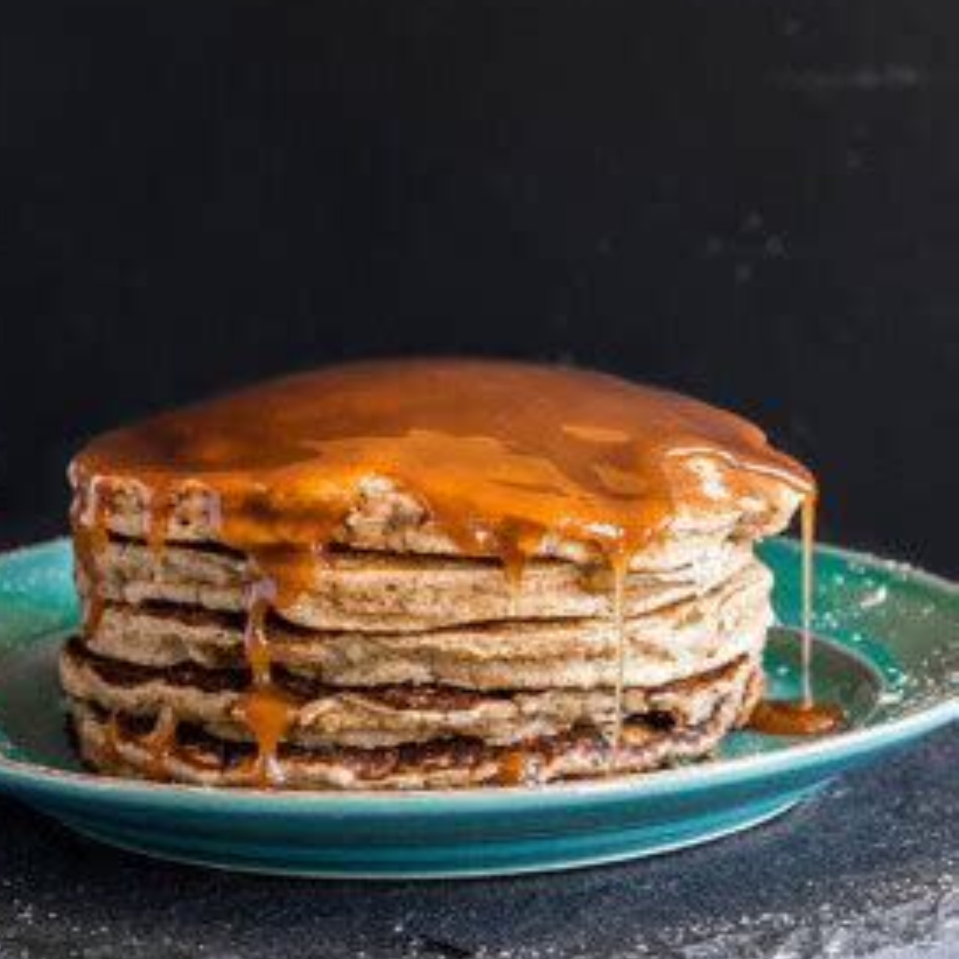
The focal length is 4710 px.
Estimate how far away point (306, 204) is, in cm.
115.3
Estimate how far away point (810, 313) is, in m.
1.155
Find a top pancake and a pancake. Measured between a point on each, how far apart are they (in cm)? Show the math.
Top pancake: pixel (442, 467), depth: about 89.4 cm
Pancake: pixel (425, 579), depth: about 89.0 cm
Difference in the image plane: about 2.2 cm
Depth difference = 89.4 - 89.0 = 0.4 cm
Straight-line distance = sqrt(difference in the image plane^2 + depth difference^2) = sqrt(2.2^2 + 0.4^2) = 2.2 cm
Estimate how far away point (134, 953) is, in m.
0.868
